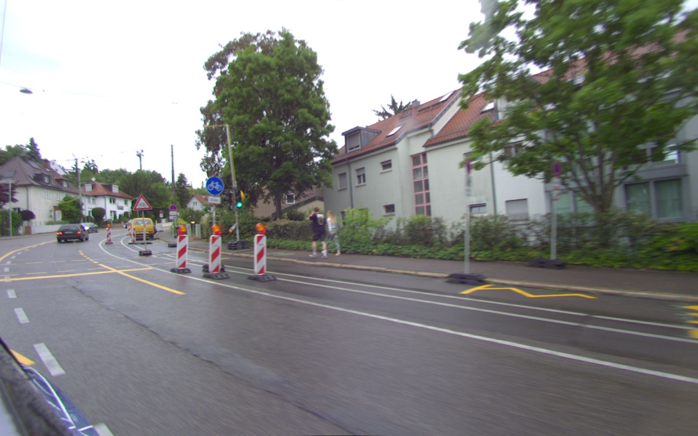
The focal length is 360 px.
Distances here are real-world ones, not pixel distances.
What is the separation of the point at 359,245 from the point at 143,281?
743 cm

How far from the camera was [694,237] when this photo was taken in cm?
779

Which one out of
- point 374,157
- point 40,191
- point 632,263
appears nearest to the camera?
point 632,263

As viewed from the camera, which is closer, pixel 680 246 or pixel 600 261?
pixel 680 246

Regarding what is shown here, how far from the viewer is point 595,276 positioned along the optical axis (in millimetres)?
7858

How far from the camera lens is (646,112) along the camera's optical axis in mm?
9769

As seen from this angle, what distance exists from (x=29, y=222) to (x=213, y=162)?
4354 centimetres

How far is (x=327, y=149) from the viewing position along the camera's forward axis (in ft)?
67.0

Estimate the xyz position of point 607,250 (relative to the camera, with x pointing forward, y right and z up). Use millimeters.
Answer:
(8936, 6498, -817)

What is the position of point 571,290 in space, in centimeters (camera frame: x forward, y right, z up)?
(720, 453, -143)

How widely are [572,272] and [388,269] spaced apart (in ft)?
14.8

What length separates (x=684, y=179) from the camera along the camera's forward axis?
12.7 m

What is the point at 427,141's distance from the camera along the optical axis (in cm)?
2085

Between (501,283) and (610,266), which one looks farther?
(610,266)

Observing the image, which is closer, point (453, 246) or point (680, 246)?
point (680, 246)

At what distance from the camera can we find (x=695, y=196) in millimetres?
12657

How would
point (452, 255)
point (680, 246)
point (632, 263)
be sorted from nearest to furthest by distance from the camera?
1. point (680, 246)
2. point (632, 263)
3. point (452, 255)

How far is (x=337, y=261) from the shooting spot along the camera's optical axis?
12.7m

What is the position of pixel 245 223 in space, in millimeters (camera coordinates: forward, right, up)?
(20526, -5522, -379)

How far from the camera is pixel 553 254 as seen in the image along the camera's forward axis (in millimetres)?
9799

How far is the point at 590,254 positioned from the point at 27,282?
48.9 feet

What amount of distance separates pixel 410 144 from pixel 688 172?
41.9 ft

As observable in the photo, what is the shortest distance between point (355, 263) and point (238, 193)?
8.44m
